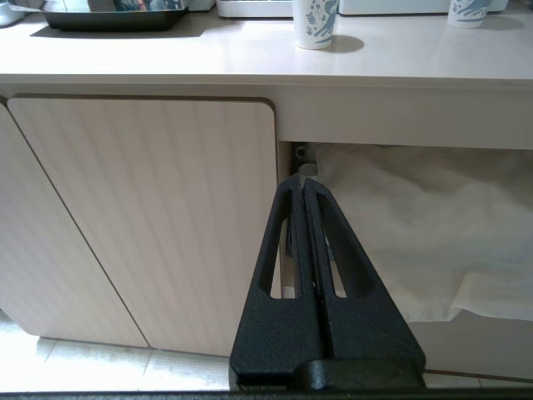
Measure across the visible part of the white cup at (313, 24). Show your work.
Actual size ≈ 5.5 cm
Edge pixels: (294, 24), (333, 24)
Size in pixels = 333 - 294 = 39 px
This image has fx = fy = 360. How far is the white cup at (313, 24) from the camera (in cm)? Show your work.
Distance = focal length × actual size / size in pixels = 360 × 5.5 / 39 = 50.8 cm
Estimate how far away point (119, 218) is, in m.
0.689
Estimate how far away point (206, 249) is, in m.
0.725
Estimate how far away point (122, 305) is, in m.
0.931
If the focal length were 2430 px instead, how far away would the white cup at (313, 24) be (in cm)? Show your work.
Distance = focal length × actual size / size in pixels = 2430 × 5.5 / 39 = 342.7 cm
